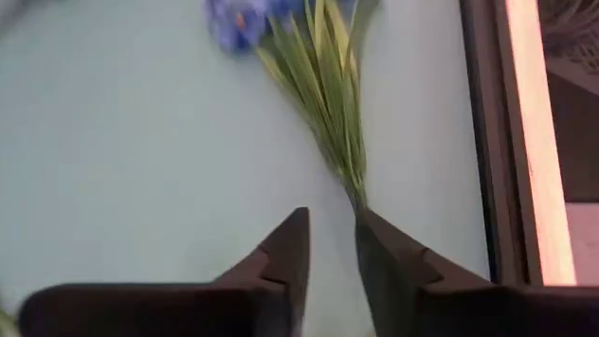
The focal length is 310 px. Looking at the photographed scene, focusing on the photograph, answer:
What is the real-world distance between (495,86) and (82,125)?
12.07 inches

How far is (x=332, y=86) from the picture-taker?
7.78 inches

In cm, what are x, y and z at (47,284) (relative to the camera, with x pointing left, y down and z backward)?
(19.5, 9.0, -24.0)

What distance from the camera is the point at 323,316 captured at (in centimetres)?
19.9

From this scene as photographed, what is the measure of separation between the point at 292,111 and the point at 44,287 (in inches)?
9.32

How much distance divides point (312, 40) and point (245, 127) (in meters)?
0.077

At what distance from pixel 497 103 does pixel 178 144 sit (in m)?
0.220

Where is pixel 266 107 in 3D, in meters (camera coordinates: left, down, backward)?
(0.024, -0.045, -0.227)

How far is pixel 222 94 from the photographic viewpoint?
235 mm

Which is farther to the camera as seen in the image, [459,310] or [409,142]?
[409,142]

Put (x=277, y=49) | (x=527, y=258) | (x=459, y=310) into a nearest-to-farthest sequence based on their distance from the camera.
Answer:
1. (x=459, y=310)
2. (x=527, y=258)
3. (x=277, y=49)

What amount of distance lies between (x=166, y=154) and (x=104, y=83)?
0.086 metres

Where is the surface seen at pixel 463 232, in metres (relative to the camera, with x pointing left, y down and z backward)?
(-0.103, 0.040, -0.189)

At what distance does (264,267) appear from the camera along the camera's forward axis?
0.212 ft

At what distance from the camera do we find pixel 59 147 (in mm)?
256

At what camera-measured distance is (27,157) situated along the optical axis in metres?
0.260

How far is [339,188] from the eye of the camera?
0.208 metres

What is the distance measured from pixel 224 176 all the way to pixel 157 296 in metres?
0.195

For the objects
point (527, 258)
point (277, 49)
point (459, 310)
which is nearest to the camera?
point (459, 310)

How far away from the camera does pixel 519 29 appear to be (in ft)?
0.606

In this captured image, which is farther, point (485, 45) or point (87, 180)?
point (87, 180)

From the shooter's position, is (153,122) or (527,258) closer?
(527,258)

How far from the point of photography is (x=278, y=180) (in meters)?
0.218
